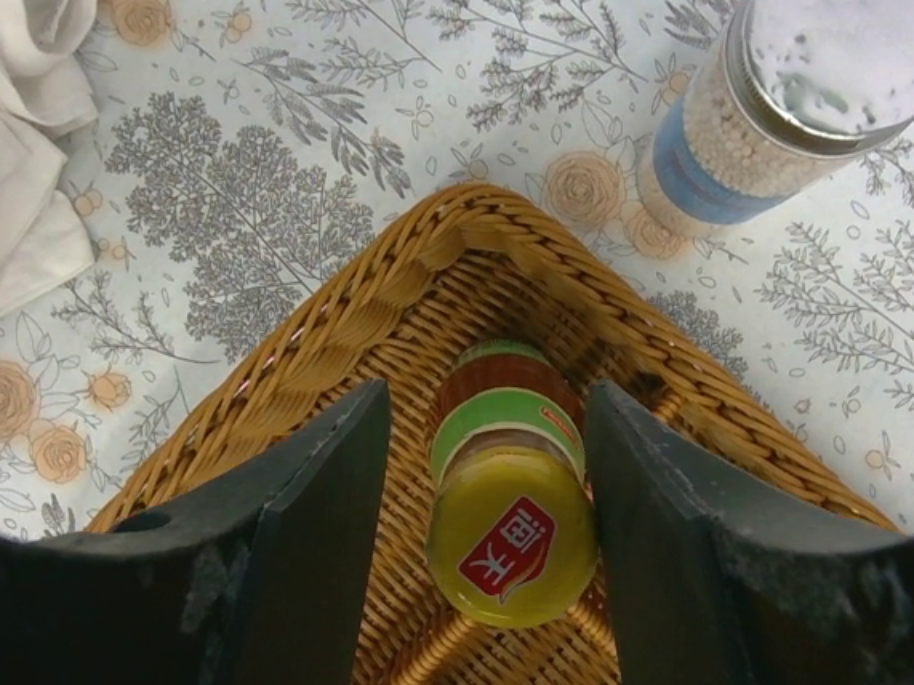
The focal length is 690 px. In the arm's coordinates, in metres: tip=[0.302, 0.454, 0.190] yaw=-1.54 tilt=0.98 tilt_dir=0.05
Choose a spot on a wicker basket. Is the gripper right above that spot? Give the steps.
Wicker basket: pixel (474, 272)
Spot straight below the gripper: (502, 387)
Error right in the image ≈ -0.012 m
Error up in the image ≈ 0.052 m
Image right, in the arm's axes = (cos(yaw), sin(yaw)) = (cos(-1.54), sin(-1.54)) = (0.031, -1.000)
Image up, in the arm's axes = (-sin(yaw), cos(yaw)) = (1.000, 0.031)
Move = error right * image right + error up * image up = -0.012 * (0.031, -1.000) + 0.052 * (1.000, 0.031) = (0.052, 0.014) m
Target = tip + move = (0.302, 0.454) + (0.052, 0.014) = (0.354, 0.468) m
Length of the move = sqrt(0.052^2 + 0.014^2) = 0.054 m
Lined up (within 0.02 m)? 0.054 >= 0.02, so no
